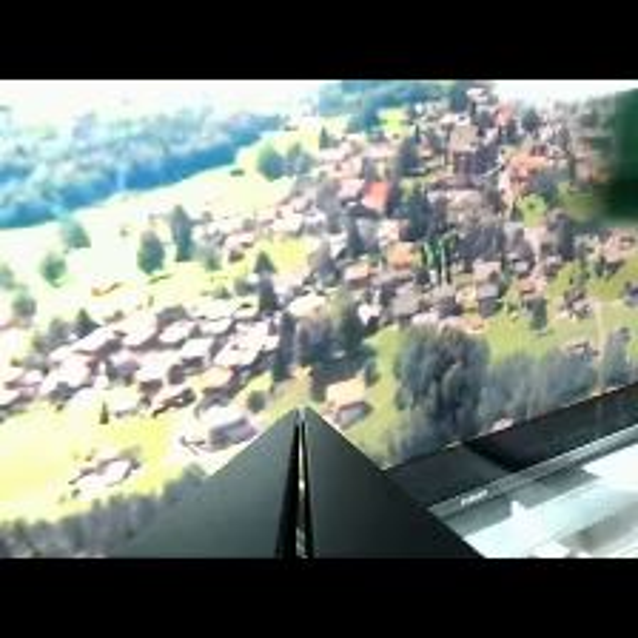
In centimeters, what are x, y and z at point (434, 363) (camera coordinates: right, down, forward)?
(10.4, 2.5, 51.8)

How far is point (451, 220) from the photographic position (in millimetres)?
503

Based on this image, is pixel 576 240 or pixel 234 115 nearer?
pixel 234 115

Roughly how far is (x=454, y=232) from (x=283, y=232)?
143 mm

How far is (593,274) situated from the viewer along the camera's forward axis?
1.930 feet

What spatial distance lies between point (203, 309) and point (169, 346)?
0.031 meters

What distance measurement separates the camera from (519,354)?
0.563 m

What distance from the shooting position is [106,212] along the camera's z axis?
1.250ft

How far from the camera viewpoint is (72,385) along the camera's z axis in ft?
1.276

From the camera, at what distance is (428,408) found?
52.4 cm

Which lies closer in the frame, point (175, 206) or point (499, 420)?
point (175, 206)

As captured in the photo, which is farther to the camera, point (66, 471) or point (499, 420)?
point (499, 420)

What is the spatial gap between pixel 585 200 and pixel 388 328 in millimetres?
217

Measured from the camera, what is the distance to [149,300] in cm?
40.2

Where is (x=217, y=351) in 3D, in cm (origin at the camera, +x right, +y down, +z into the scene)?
(-5.0, 1.4, 42.9)

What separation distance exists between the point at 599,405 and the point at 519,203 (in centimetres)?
21.8

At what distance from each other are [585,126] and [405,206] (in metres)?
0.188

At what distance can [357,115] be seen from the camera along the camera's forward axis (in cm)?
44.8

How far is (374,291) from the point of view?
48.0 cm

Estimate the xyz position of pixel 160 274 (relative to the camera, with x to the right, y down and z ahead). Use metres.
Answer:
(-0.080, -0.033, 0.402)

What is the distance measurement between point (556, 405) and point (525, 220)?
0.170 m
